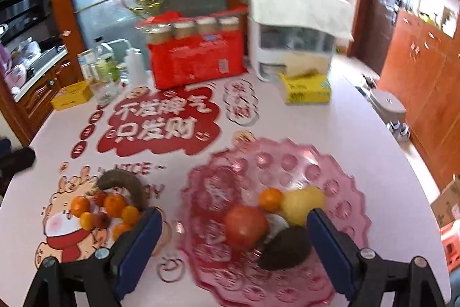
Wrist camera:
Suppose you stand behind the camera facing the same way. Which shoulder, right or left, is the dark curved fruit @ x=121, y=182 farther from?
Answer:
Right.
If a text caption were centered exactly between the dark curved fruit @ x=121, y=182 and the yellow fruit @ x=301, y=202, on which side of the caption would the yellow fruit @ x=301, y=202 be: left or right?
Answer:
Right.
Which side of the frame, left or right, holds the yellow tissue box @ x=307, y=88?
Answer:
Right.
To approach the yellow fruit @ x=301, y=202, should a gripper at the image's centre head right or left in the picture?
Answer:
Right.
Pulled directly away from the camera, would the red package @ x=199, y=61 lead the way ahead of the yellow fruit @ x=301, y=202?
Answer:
Yes.
